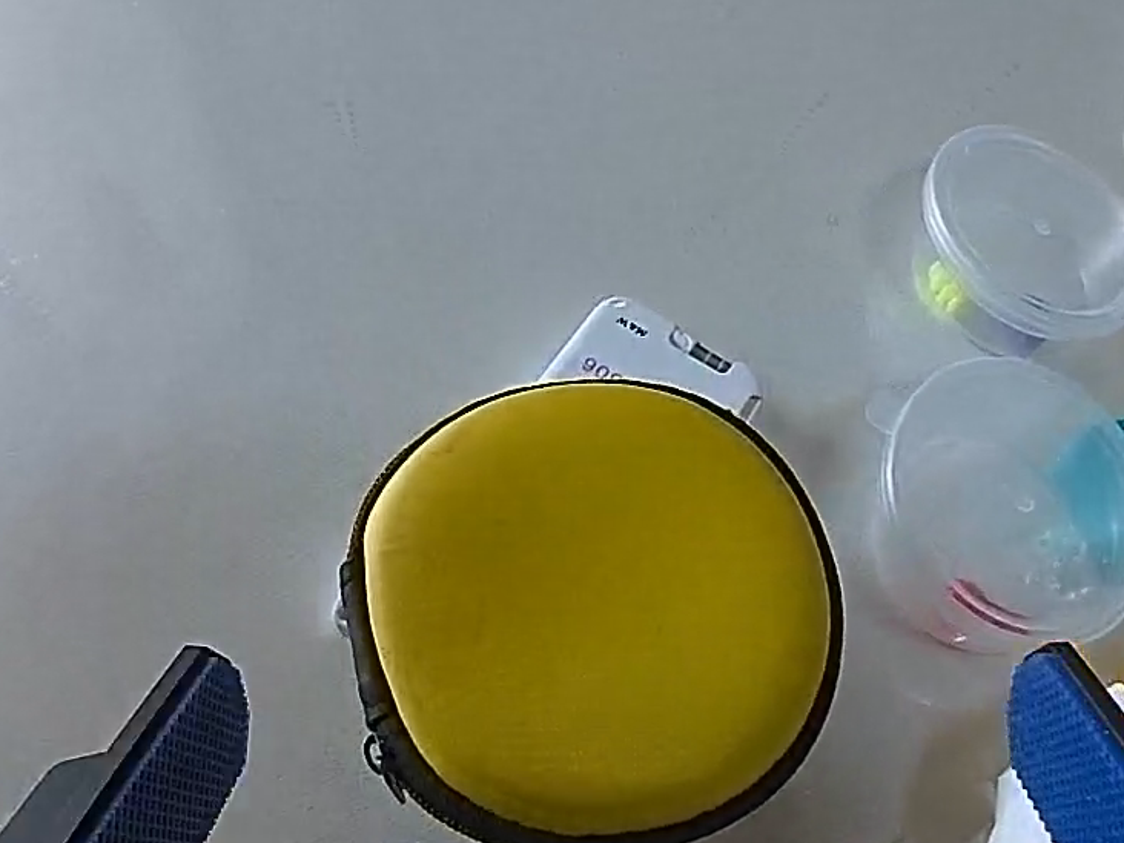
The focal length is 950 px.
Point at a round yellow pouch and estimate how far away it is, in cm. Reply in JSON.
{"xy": [587, 584], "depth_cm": 13.6}
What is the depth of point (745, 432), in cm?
15.5
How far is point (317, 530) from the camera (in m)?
0.172
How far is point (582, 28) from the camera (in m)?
0.248
